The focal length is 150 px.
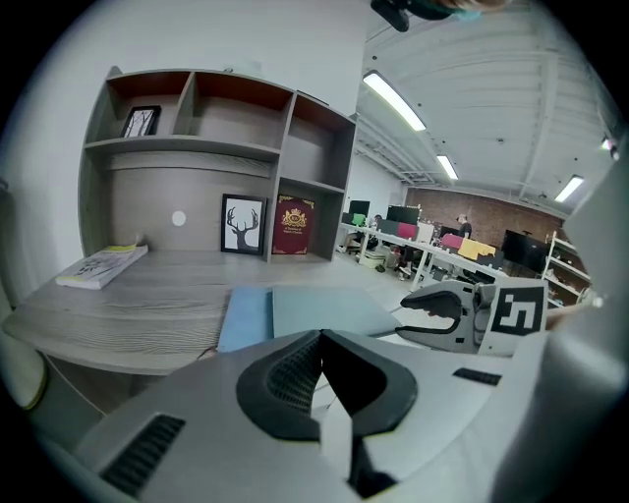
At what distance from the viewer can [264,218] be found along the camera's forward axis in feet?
1.577

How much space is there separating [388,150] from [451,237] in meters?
2.780

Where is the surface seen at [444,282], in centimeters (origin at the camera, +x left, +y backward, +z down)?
(-19.6, -18.5, 4.2)

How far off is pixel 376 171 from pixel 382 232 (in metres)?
2.557

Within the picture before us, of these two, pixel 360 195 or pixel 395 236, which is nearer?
pixel 395 236

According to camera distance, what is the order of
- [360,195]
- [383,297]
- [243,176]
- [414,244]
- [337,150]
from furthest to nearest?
[360,195]
[414,244]
[337,150]
[243,176]
[383,297]

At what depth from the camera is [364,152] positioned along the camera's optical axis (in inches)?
128.20

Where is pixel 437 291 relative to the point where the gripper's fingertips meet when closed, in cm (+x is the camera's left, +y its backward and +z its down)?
(-17.4, -7.4, 0.1)

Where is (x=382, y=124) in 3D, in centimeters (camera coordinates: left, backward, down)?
(-124.5, -213.3, -248.9)

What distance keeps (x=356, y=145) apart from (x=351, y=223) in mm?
1962

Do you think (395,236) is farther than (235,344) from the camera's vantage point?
Yes

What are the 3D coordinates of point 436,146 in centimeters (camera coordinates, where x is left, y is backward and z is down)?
(-256.9, -223.7, -233.2)

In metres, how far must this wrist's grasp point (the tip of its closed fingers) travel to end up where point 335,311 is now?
0.160

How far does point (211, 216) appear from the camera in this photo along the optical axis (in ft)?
1.441

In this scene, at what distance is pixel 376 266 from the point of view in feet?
9.615

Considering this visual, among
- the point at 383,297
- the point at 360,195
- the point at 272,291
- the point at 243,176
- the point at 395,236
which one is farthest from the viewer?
the point at 360,195

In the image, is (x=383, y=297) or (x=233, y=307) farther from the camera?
(x=383, y=297)

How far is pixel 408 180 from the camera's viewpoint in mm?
4016

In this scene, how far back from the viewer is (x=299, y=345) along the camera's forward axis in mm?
84

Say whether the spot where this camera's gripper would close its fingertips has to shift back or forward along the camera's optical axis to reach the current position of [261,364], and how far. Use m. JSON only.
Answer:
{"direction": "back", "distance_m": 0.050}

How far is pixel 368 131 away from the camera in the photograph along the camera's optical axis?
7.654 ft

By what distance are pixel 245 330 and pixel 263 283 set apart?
0.527 ft

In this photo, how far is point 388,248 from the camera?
11.228 ft

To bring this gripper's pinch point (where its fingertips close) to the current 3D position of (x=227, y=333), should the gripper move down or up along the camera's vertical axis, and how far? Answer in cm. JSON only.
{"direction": "down", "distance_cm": 5.3}

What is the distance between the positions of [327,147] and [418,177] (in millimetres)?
5007

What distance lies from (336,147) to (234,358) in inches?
27.92

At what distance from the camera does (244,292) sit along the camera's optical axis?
27.0 cm
